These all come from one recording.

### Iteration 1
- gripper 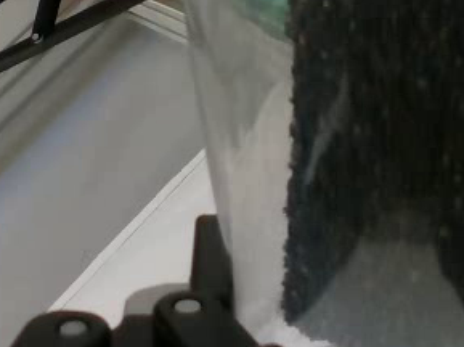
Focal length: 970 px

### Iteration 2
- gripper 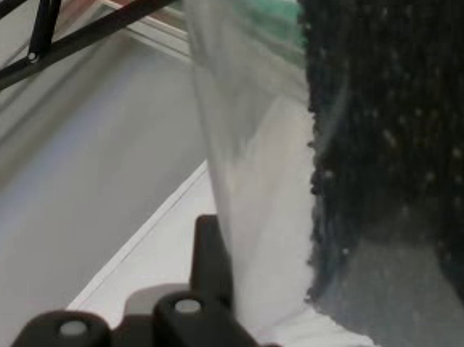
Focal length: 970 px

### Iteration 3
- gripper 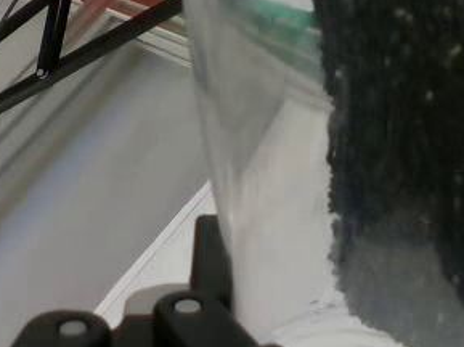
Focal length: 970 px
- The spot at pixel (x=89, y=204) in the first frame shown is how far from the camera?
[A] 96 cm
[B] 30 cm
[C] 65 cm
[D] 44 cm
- [A] 96 cm
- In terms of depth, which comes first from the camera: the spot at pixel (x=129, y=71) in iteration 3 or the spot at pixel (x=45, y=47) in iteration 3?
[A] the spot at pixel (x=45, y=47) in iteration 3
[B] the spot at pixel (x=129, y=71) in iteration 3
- [A] the spot at pixel (x=45, y=47) in iteration 3
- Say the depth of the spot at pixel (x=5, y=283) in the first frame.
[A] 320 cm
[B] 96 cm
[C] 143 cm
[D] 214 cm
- [B] 96 cm
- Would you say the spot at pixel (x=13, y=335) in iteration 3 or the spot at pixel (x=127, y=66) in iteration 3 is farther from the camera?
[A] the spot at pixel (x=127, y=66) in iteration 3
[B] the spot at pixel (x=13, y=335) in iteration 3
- [A] the spot at pixel (x=127, y=66) in iteration 3
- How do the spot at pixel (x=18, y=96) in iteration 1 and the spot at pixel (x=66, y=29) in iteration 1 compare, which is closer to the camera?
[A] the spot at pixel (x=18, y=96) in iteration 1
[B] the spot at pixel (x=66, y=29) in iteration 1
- [B] the spot at pixel (x=66, y=29) in iteration 1
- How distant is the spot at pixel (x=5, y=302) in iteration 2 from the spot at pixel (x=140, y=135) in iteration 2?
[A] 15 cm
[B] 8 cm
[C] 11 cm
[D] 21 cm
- [D] 21 cm
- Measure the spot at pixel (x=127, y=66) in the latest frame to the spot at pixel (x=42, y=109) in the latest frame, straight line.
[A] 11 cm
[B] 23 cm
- [A] 11 cm
